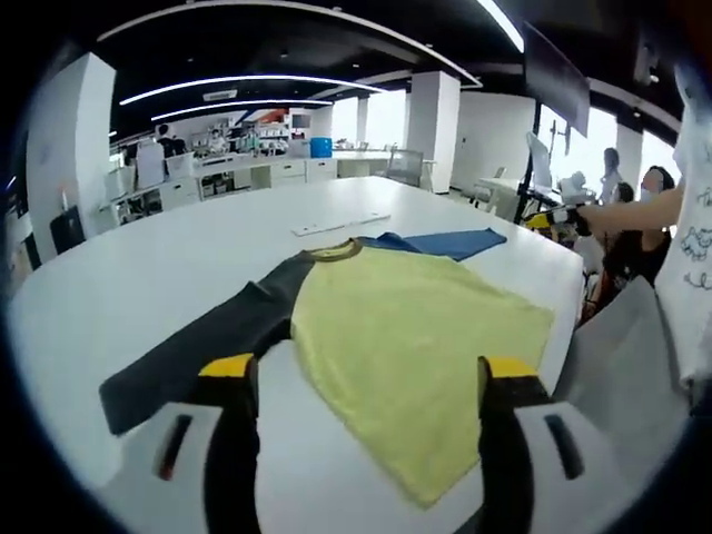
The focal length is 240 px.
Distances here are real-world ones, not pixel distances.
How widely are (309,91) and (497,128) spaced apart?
5.441 metres

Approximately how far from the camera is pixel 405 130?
5.233 meters

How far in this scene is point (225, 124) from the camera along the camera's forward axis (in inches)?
195.10

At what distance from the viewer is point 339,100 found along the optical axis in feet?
21.130

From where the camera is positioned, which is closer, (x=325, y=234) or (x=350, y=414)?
(x=350, y=414)

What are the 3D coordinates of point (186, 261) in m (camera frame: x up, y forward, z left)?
(-0.004, 0.406, 0.396)

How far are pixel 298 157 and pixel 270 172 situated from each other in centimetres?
59.2

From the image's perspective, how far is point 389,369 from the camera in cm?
24.1

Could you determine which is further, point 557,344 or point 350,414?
point 557,344

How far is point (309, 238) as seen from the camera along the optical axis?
21.07 inches

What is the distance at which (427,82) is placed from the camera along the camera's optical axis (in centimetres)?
355.3

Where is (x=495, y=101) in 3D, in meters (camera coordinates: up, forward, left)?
(3.470, 3.667, -2.839)

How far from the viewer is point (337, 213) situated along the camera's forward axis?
0.705 meters

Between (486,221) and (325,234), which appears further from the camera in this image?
(486,221)

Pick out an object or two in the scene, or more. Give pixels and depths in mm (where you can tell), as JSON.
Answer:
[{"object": "yellow-bodied shirt", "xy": [412, 345], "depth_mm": 274}, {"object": "thin white strip", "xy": [339, 225], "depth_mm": 614}, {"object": "big white desk", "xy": [145, 267]}]

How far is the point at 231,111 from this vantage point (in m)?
4.927

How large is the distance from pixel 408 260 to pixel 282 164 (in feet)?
7.320

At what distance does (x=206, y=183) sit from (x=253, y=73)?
104.64 inches
